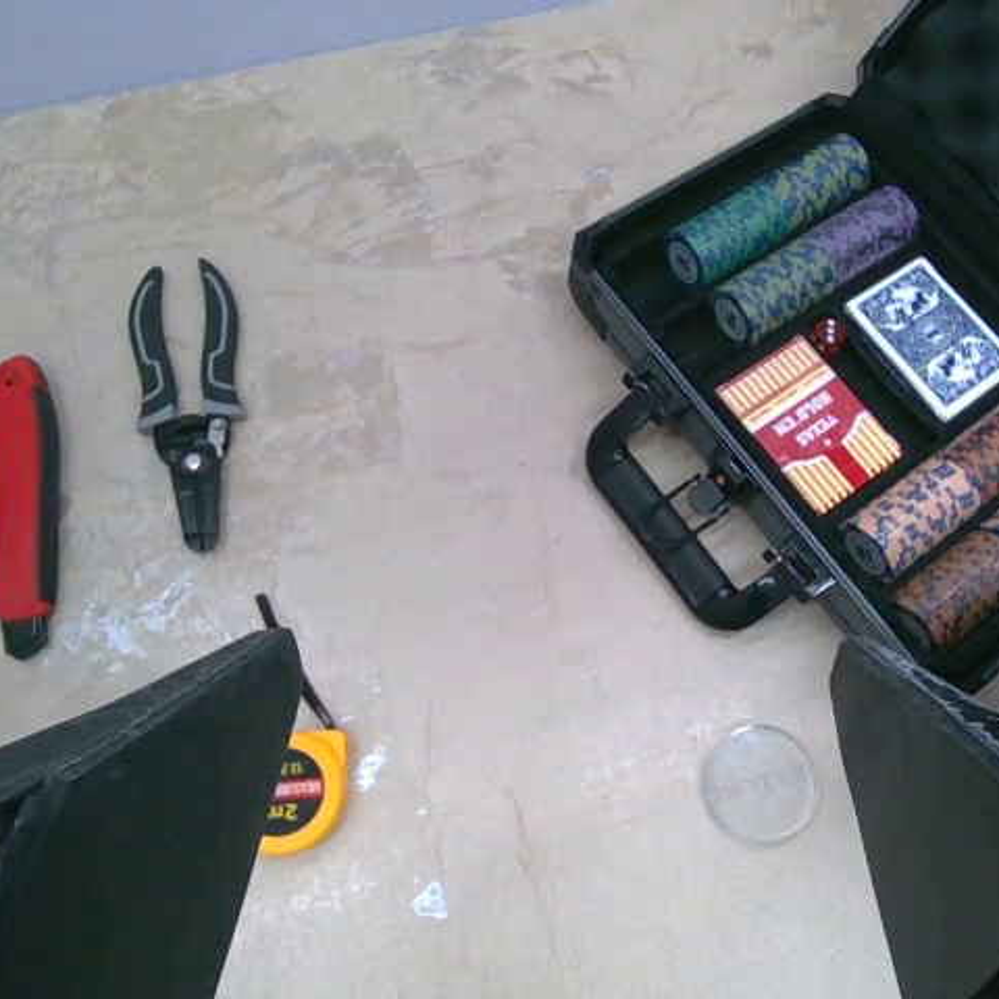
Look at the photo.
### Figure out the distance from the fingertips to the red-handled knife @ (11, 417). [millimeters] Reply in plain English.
Around 448 mm, I'd say.

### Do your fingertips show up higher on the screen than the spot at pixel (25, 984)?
Yes.

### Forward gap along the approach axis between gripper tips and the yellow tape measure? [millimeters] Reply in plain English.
Estimated 94 mm.

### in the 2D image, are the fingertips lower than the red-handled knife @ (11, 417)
Yes.

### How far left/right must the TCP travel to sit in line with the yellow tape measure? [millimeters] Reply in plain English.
My estimate is 135 mm to the left.

